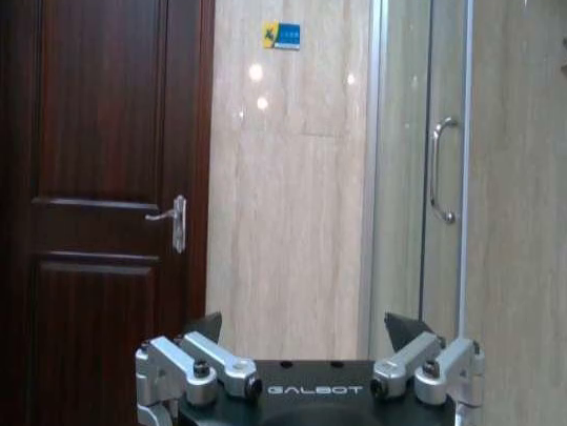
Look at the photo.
Q1. Quick one: the spot at pixel (205, 405) nearer the lens than the spot at pixel (551, 207)? (Y/N)
A1. Y

Q2. What is the depth value of the spot at pixel (164, 170) in centimeters?
A2. 120.2 cm

Q3. Can you measure the spot at pixel (548, 419) to the spot at pixel (464, 225) in centimeters?
A3. 90.3 cm

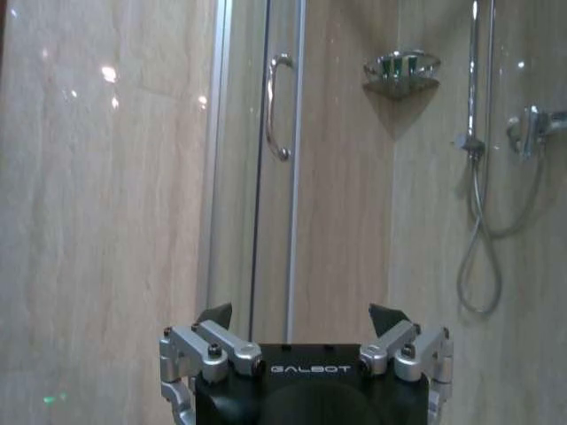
Q4. Quick one: the spot at pixel (266, 111) nearer the lens than the spot at pixel (369, 175)? (Y/N)
A4. Y

Q5. What is the depth value of the spot at pixel (535, 178) in centimeters?
A5. 87.9 cm

Q6. Can you measure the spot at pixel (535, 178) to the spot at pixel (314, 46) in centimeters?
A6. 81.6 cm

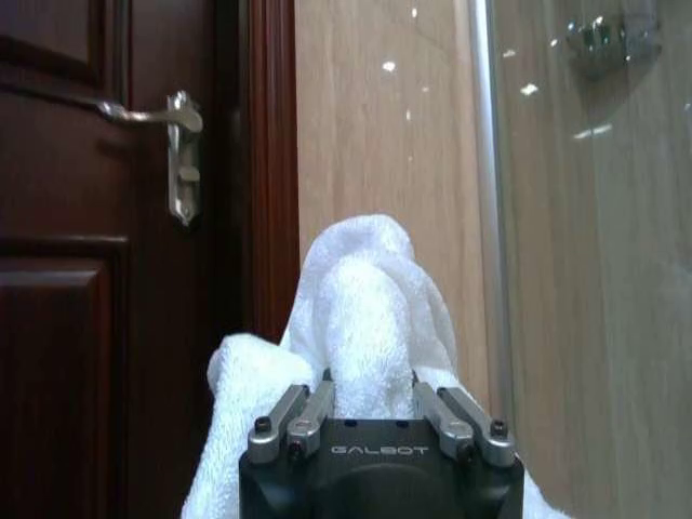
Q7. What is the depth value of the spot at pixel (519, 38) in centimeters?
A7. 79.6 cm

Q8. Can you measure the spot at pixel (220, 247) to the spot at pixel (165, 241) in centimeters?
A8. 7.2 cm

